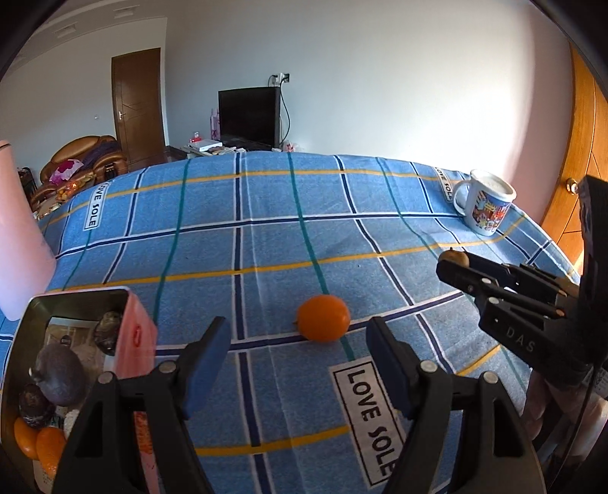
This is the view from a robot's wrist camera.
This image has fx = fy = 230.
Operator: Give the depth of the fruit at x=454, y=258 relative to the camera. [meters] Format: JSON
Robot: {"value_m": 0.155}
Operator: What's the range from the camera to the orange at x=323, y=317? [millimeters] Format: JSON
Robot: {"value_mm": 158}
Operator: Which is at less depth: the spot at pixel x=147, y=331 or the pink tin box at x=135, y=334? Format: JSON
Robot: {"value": "pink tin box at x=135, y=334"}
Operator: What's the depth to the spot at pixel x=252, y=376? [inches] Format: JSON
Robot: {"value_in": 5.7}
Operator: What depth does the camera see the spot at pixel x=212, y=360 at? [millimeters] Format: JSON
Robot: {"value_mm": 86}
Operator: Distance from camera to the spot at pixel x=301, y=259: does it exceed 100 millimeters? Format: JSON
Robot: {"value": true}
